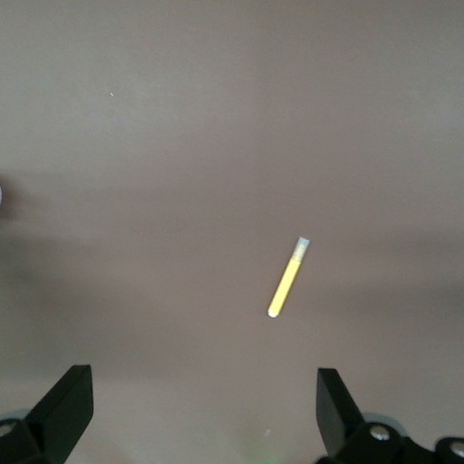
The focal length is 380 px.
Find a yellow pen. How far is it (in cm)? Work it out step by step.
Pixel: (295, 261)
Opposite edges: (271, 317), (305, 238)
Span in the image = √((305 - 271)² + (317 - 238)²) = 86 px
Real span ≈ 13.5 cm
Distance = focal length × real span / span in the image = 380 × 13.5 / 86 = 59.7 cm
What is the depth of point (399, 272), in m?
0.563
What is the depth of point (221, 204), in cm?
57.1
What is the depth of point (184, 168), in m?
0.566
